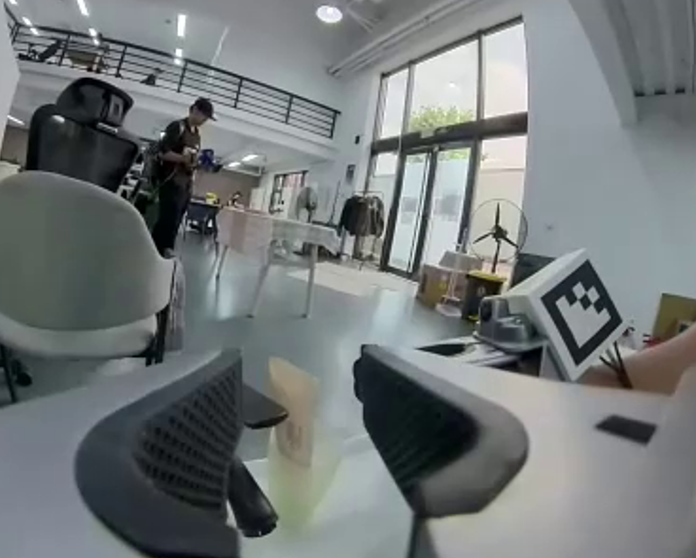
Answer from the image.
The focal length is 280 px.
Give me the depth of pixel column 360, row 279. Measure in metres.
Somewhere near 4.323 metres.
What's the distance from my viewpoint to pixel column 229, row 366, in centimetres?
Close to 10.1 centimetres.
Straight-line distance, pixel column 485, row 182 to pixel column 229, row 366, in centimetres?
Roughly 449.9 centimetres in a straight line.
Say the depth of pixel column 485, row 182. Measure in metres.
It's about 3.870 metres away.
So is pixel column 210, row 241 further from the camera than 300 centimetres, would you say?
Yes.
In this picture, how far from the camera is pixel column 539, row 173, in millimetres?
I'd say 2986 millimetres.
